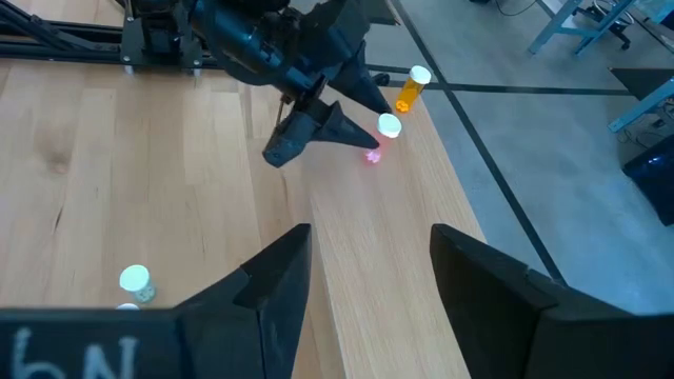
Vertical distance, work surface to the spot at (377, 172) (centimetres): 14.8
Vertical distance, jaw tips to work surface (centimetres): 35.0
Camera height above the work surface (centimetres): 44.4
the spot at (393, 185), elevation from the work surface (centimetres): 14.7
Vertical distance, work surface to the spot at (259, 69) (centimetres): 24.4
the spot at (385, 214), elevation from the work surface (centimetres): 14.7
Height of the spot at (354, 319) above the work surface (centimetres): 14.7
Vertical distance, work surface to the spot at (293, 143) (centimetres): 23.4
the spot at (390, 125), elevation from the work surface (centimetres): 20.7
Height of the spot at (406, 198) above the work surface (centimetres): 14.8
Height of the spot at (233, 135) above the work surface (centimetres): 0.0
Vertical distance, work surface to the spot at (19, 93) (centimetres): 0.0
